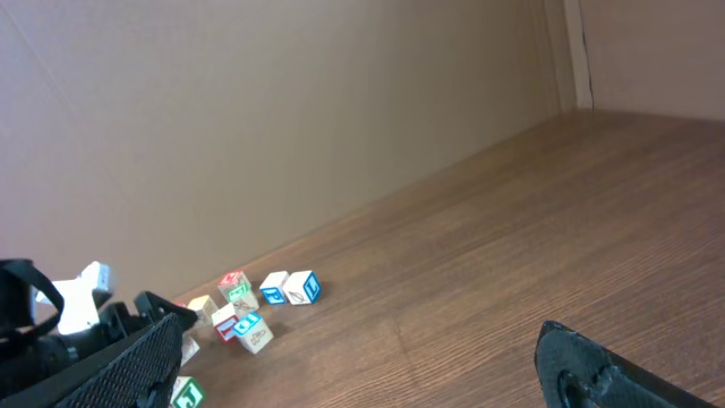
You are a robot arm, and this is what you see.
further back: the spot at pixel x=377, y=212 or the spot at pixel x=633, y=279: spot at pixel x=377, y=212
the spot at pixel x=580, y=210 camera distance (inches): 16.4
the spot at pixel x=403, y=385 / the spot at pixel x=352, y=370 distance (inches): 2.2
the spot at pixel x=713, y=171 vs the spot at pixel x=403, y=385 closest: spot at pixel x=403, y=385
the spot at pixel x=480, y=206 depth (from camera) (inches): 20.0
estimated depth of the spot at pixel x=352, y=370 (inches): 13.4
